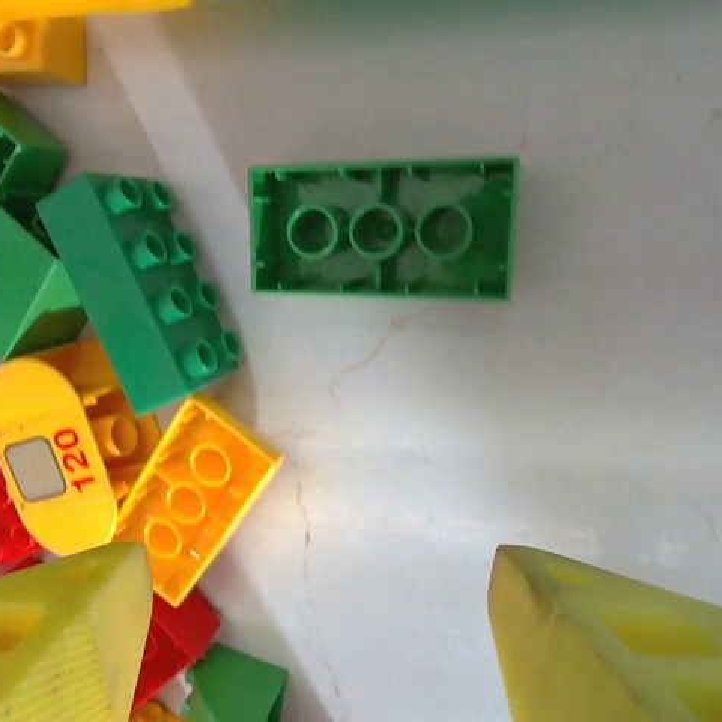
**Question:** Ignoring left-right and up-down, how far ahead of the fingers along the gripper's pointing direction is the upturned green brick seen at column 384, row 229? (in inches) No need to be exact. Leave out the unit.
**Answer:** 3

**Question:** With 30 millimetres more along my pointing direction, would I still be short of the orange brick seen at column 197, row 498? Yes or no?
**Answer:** Yes.

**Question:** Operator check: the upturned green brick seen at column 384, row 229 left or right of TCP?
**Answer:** right

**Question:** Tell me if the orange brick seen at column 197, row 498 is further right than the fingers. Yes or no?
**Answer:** No.

